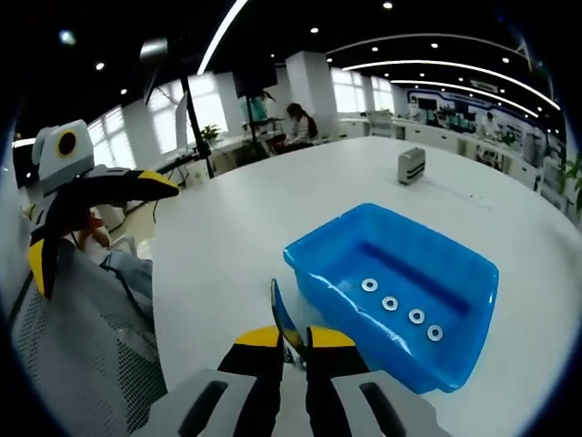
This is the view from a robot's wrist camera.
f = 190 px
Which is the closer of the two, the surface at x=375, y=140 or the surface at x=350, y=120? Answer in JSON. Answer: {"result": "surface at x=375, y=140"}
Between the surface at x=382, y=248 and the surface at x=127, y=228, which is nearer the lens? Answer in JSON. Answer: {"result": "surface at x=382, y=248"}
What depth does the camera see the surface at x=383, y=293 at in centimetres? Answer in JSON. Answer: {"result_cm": 16.3}
